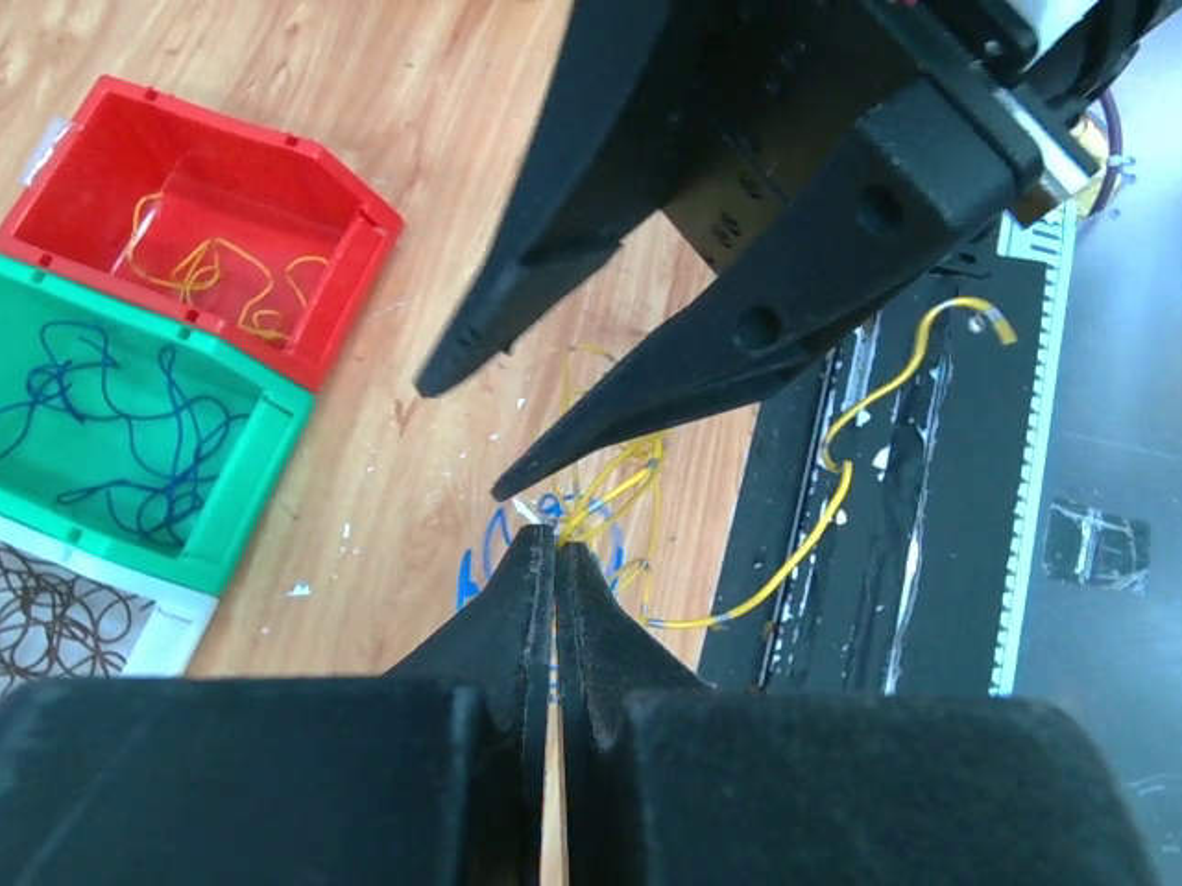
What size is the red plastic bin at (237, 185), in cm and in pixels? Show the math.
Actual size ≈ 18.6 cm
Edges: (52, 150), (369, 292)
Size in the image = √((369 - 52)² + (292 - 150)²) = 347 px
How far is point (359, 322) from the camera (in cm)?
49.1
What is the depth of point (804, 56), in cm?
12.5
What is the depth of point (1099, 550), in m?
0.45
